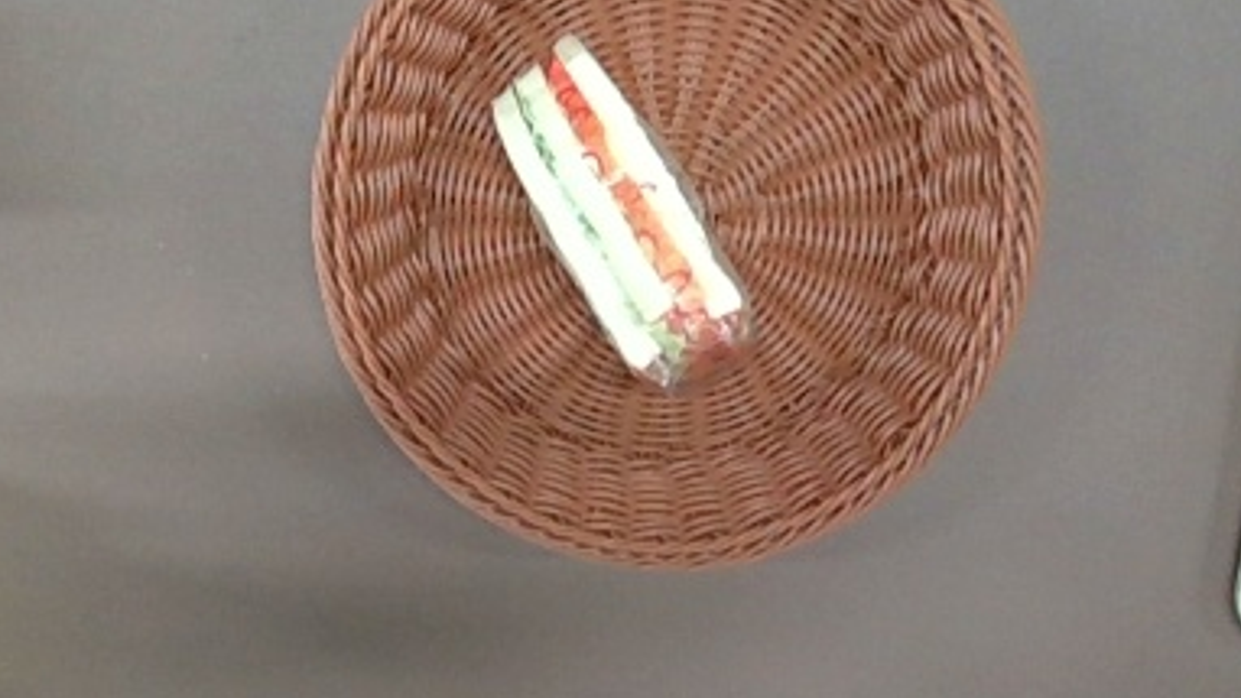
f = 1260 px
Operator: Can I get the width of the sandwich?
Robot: 52 mm
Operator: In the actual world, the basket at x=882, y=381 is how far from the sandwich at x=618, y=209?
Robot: 159 mm
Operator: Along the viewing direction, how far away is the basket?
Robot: 555 mm
